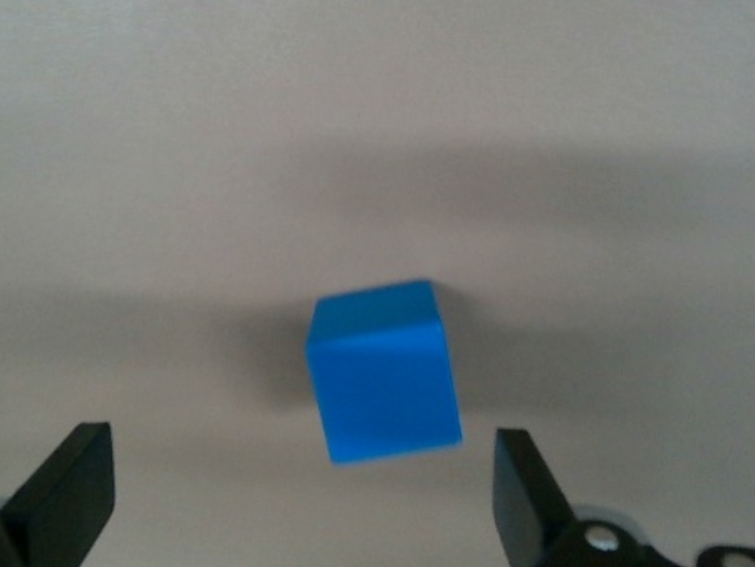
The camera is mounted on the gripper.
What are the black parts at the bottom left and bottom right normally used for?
Gripping and picking things up
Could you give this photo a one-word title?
Cube
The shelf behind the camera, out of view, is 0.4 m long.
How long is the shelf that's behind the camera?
0.4 m
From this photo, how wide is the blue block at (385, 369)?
Around 5.0 cm, I'd say.
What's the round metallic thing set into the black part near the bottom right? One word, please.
Screw
